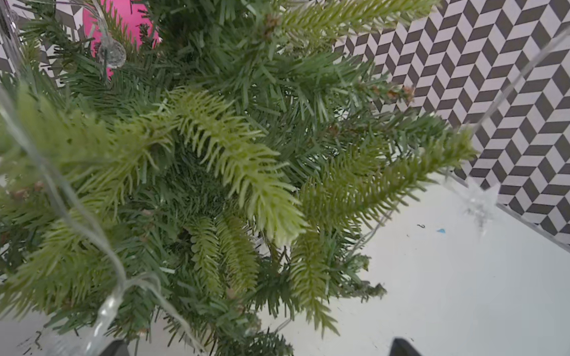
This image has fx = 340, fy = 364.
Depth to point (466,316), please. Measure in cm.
44.4 cm
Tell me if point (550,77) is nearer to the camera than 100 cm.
yes
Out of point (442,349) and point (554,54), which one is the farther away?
point (554,54)
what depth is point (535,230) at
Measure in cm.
55.5 cm
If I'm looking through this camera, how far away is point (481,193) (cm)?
60.2 cm
